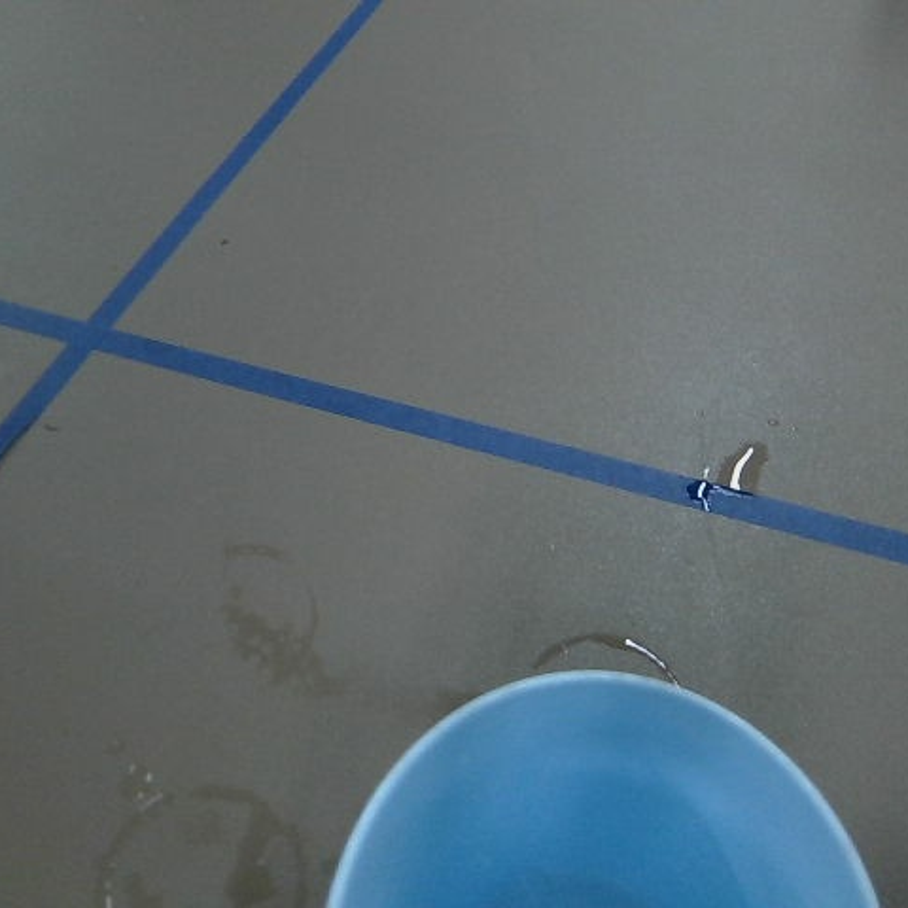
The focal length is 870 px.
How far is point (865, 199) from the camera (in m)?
0.328
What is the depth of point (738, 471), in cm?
25.9
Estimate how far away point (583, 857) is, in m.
0.171
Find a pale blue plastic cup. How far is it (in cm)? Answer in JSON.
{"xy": [594, 789], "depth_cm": 15.6}
